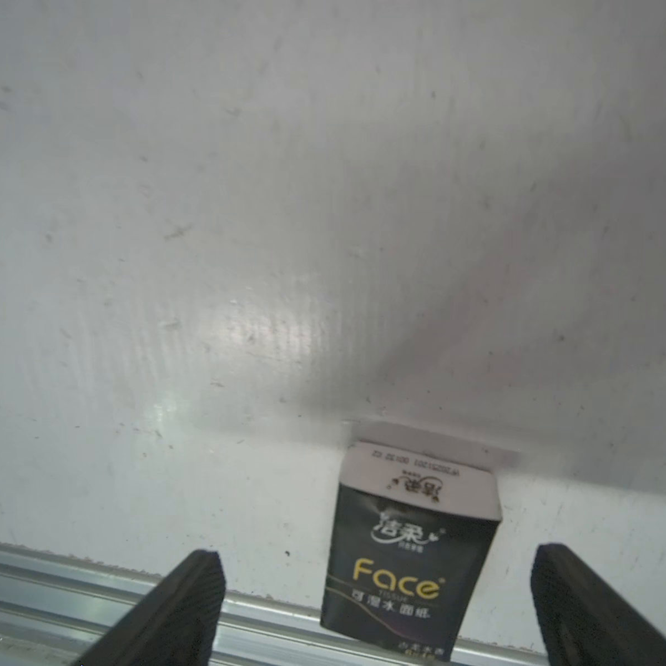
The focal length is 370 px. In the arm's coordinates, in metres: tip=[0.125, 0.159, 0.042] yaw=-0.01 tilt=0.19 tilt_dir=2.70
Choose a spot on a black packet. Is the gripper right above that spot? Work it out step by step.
Black packet: at (416, 519)
Where the gripper would land: (364, 527)
Offset right in the picture ≈ 0.013 m
Offset up in the picture ≈ 0.005 m
Picture right, in the arm's axes = (cos(yaw), sin(yaw)) = (cos(-0.01), sin(-0.01)) = (1.000, -0.010)
Picture up, in the arm's axes = (-sin(yaw), cos(yaw)) = (0.010, 1.000)
Move = offset right · picture right + offset up · picture up = 0.013 · (1.000, -0.010) + 0.005 · (0.010, 1.000) = (0.013, 0.005) m
Goal = tip + move = (0.125, 0.159) + (0.013, 0.005) = (0.138, 0.164) m
Length of the move = √(0.013² + 0.005²) = 0.014 m
Lined up (within 0.02 m)? 0.014 < 0.02, so yes
